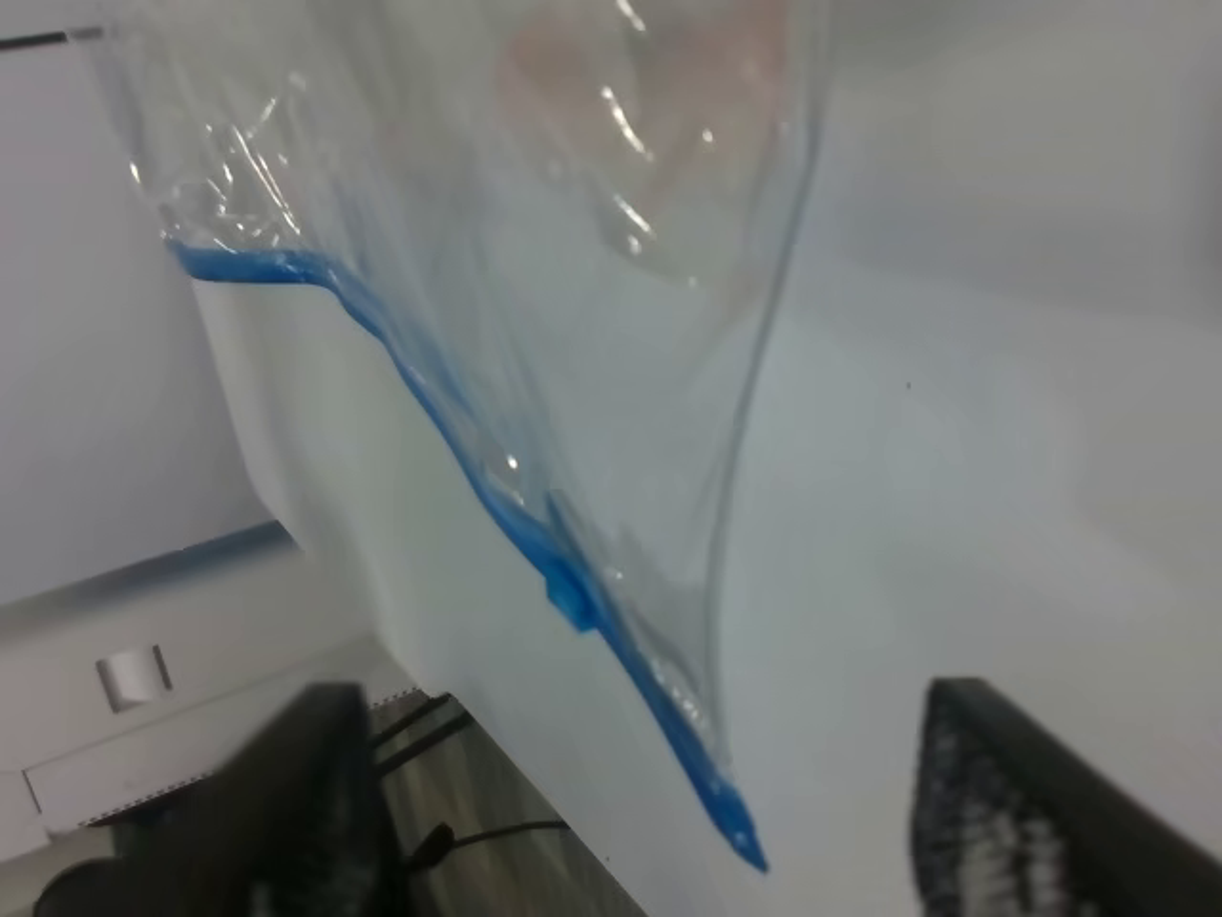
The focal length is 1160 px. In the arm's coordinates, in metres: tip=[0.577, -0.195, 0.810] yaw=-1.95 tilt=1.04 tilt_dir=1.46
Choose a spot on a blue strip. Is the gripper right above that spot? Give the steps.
Blue strip: pixel (575, 591)
Where the gripper would land: (1171, 491)
Offset right in the image ≈ -0.163 m
Offset up in the image ≈ -0.148 m
Image right, in the arm's axes = (cos(yaw), sin(yaw)) = (cos(-1.95), sin(-1.95)) = (-0.370, -0.929)
Image up, in the arm's axes = (-sin(yaw), cos(yaw)) = (0.929, -0.370)
Move = offset right * image right + offset up * image up = -0.163 * (-0.370, -0.929) + (-0.148) * (0.929, -0.370) = (-0.077, 0.206) m
New position = tip + move = (0.577, -0.195) + (-0.077, 0.206) = (0.500, 0.011) m
Distance to move = sqrt((-0.077)^2 + 0.206^2) = 0.220 m
Lined up (within 0.02 m)? 0.220 >= 0.02, so no
